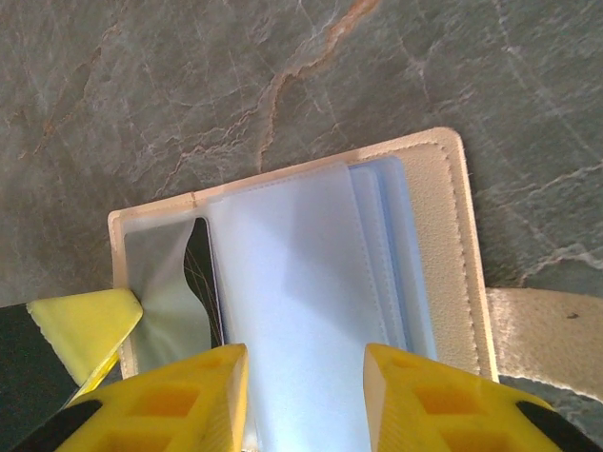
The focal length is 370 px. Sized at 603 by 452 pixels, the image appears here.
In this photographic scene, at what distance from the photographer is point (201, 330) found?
0.492 ft

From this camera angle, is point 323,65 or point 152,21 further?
point 152,21

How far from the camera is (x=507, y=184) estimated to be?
8.8 cm

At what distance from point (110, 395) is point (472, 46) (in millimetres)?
109

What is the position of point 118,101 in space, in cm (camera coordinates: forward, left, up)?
(17.4, 8.6, 5.9)

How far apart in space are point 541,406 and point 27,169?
0.948 feet

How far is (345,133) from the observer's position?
0.111 meters

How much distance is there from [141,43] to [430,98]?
13.0 cm

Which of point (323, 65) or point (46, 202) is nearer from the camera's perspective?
point (323, 65)

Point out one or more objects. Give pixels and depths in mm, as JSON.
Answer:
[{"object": "dark credit card", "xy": [201, 278], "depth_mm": 146}]

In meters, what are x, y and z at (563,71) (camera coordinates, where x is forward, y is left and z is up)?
(0.080, -0.057, 0.034)

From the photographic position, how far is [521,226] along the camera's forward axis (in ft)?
0.287

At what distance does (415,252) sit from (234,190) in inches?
2.66

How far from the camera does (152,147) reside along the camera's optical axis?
16.3 cm

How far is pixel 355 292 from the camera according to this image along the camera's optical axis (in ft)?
0.347

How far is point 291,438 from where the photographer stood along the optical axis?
129 mm

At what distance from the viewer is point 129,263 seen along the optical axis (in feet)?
0.569
